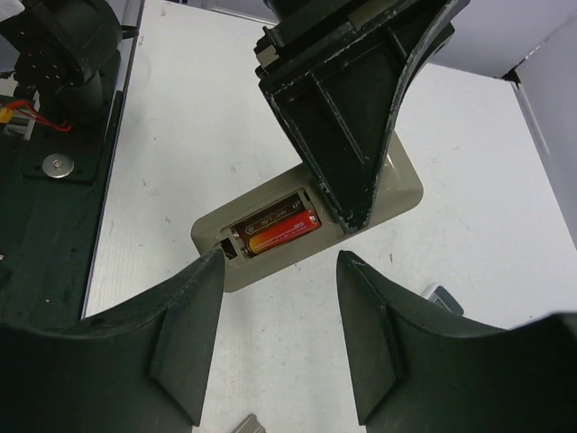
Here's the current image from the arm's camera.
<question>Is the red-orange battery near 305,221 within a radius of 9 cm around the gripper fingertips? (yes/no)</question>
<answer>yes</answer>
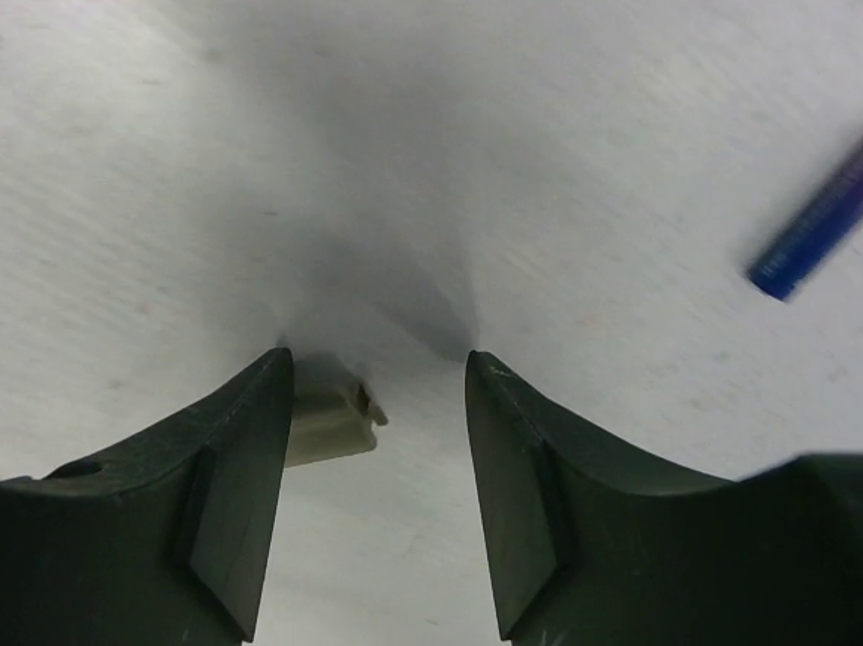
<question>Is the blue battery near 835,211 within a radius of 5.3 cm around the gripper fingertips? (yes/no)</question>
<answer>no</answer>
